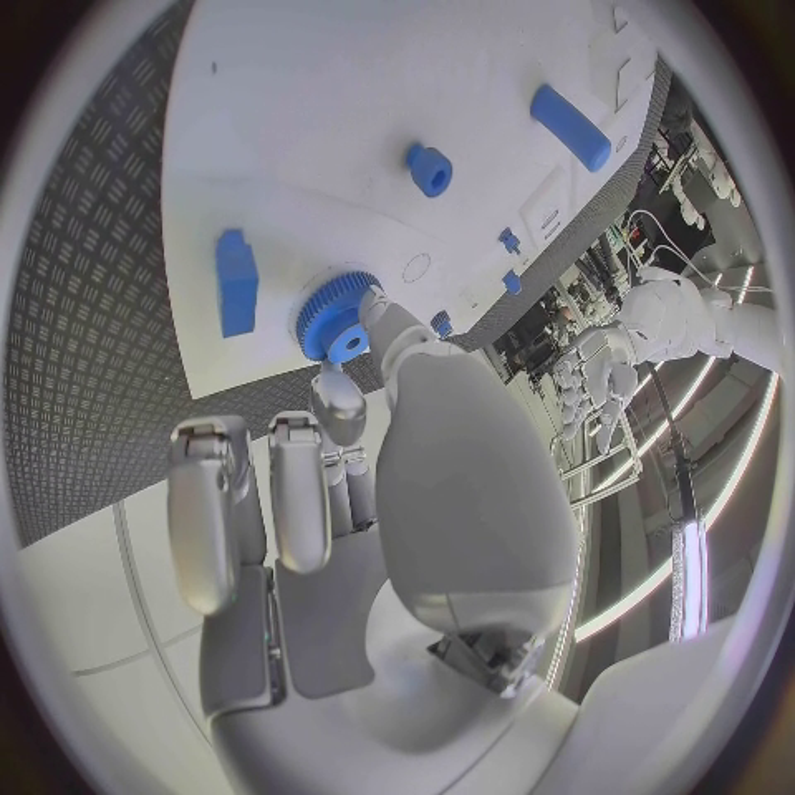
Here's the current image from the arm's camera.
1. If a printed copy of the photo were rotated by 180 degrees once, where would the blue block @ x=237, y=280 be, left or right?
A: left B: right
B
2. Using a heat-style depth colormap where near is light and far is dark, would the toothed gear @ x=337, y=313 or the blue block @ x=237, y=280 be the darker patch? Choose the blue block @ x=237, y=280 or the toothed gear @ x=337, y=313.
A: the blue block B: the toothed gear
B
